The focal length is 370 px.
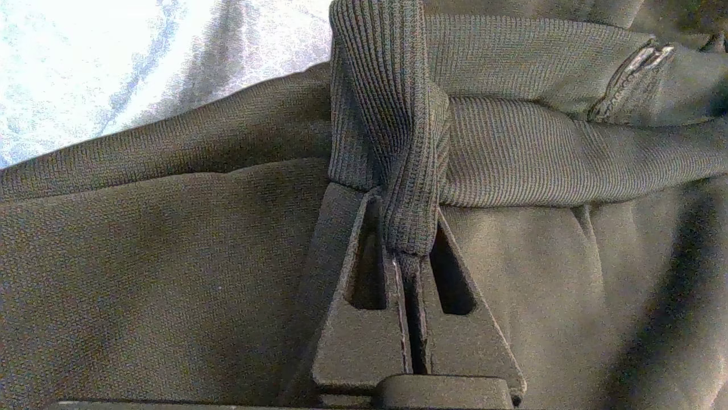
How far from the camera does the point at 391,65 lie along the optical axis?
0.302 feet

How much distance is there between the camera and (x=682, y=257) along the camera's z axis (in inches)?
7.61

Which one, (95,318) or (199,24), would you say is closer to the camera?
(95,318)

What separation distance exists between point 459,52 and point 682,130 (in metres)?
0.163

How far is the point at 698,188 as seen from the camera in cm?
20.5

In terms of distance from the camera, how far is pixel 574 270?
0.559 feet

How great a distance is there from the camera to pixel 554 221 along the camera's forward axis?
0.559ft

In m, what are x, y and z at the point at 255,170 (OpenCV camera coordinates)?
(-0.034, -0.012, 0.114)

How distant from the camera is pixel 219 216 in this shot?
4.13 inches

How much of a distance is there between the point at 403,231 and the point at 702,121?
23.8 cm

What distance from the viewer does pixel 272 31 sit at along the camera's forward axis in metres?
0.138

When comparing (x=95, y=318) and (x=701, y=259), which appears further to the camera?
(x=701, y=259)

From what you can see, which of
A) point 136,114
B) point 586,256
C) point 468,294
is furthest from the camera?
point 586,256

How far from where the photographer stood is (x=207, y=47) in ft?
0.416

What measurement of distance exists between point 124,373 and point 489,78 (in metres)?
0.155

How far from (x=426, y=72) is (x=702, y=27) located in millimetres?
239

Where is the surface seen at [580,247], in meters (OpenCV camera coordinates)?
(0.102, 0.018, 0.174)

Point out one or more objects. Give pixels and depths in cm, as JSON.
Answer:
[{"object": "ribbed hem", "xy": [511, 154], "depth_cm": 14.6}]
